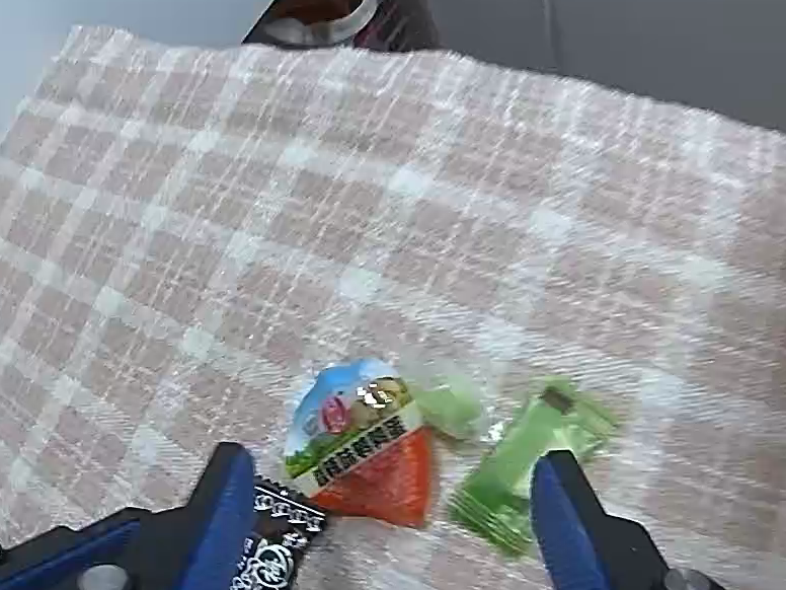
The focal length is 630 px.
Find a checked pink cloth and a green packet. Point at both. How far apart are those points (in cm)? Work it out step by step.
Checked pink cloth: pixel (182, 230), depth: about 22.0 cm
Green packet: pixel (560, 419), depth: about 15.3 cm
Offset across the image: about 13.1 cm
Depth offset = 22.0 - 15.3 = 6.7 cm
Straight-line distance = sqrt(offset across the image^2 + depth offset^2) = sqrt(13.1^2 + 6.7^2) = 14.7 cm
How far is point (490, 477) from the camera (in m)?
0.15
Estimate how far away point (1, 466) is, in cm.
20.4
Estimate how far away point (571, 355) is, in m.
0.16
